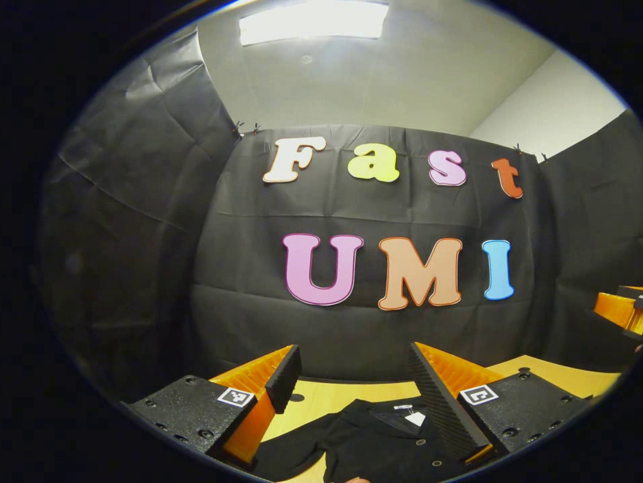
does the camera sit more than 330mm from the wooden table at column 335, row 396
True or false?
true
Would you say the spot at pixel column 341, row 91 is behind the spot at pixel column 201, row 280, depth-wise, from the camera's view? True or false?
true
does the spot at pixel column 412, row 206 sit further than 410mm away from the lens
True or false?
true
